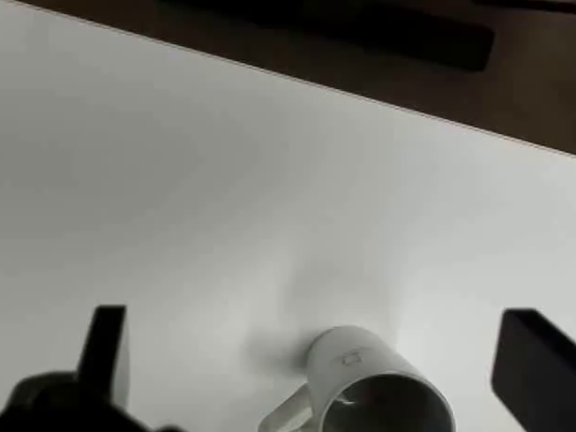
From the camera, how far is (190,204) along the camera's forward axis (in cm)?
53.1

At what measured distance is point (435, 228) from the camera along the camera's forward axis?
554mm

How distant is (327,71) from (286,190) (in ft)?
3.346

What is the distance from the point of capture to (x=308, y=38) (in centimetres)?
149.7

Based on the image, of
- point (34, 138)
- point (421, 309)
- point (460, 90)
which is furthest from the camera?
point (460, 90)

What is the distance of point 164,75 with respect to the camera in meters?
0.516

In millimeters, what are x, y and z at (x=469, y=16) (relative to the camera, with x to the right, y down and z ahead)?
(373, -417, 1539)

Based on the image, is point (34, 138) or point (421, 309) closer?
point (34, 138)

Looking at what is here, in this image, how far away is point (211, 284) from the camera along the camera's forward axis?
0.541 m

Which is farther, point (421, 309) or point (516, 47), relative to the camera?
point (516, 47)

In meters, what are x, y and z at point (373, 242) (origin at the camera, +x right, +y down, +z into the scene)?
(0.065, 0.021, 0.550)

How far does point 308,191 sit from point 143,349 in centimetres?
18.2

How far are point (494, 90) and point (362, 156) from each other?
110.9 centimetres

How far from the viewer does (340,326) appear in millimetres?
558

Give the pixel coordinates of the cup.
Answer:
(361,379)

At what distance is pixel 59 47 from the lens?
0.504m

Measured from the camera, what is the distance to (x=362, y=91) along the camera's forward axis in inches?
60.10

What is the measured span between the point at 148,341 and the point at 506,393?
0.416 meters
